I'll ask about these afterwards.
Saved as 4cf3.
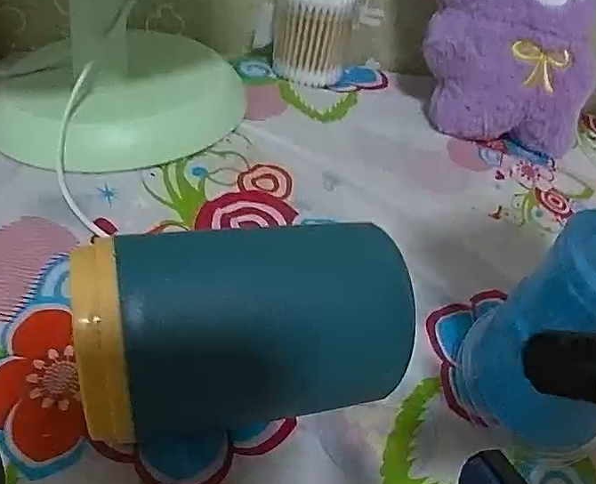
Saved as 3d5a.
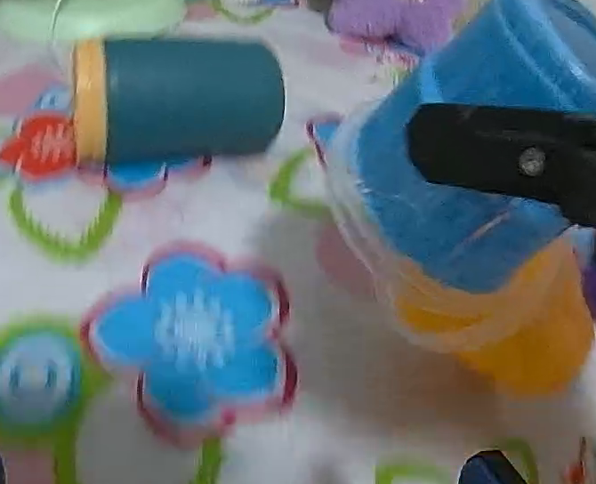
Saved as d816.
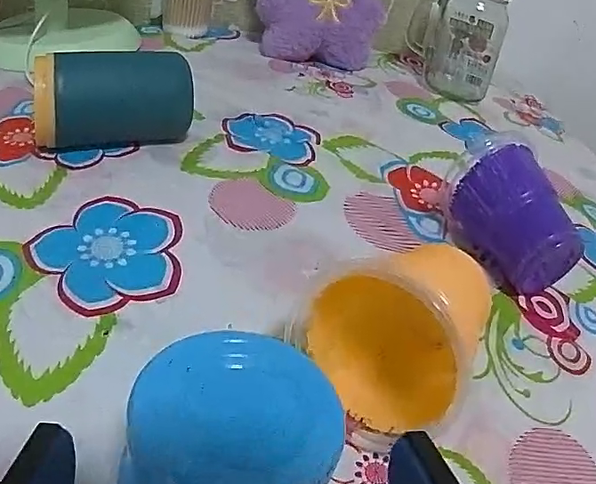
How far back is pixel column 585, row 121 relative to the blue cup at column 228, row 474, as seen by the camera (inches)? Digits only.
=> 26.7
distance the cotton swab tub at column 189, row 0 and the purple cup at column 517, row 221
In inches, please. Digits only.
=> 17.2
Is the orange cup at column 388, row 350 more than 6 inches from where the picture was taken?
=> Yes
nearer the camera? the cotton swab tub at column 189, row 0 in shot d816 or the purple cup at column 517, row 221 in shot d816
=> purple cup
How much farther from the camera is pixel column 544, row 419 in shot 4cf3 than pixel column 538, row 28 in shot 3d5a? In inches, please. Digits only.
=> 2.9
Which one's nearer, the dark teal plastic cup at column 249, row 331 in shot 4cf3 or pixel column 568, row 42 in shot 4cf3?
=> dark teal plastic cup at column 249, row 331 in shot 4cf3
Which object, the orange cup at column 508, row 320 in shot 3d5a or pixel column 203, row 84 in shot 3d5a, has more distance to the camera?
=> pixel column 203, row 84 in shot 3d5a
